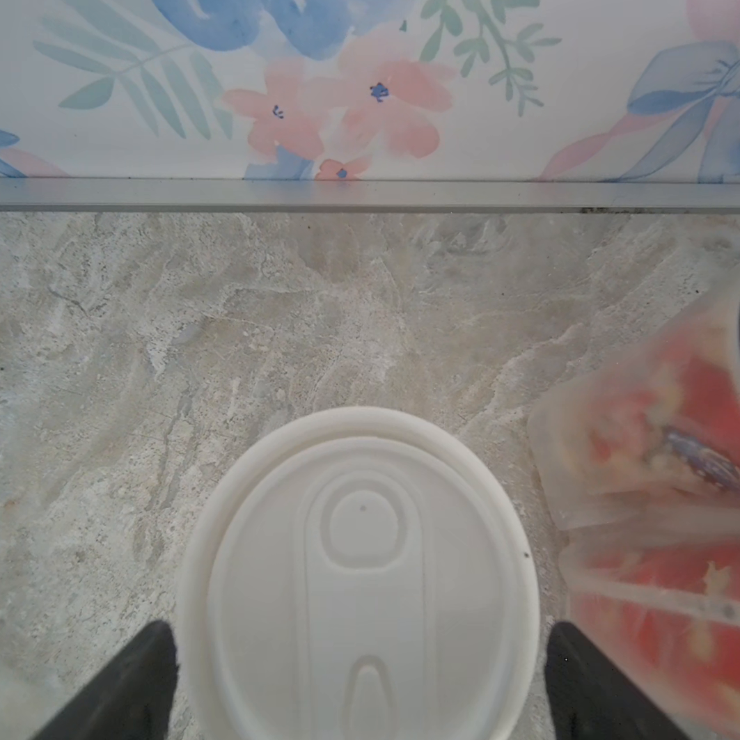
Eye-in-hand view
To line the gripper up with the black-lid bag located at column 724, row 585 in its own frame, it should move 123 mm to the right and 46 mm down.
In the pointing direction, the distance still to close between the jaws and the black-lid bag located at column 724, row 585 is 51 mm.
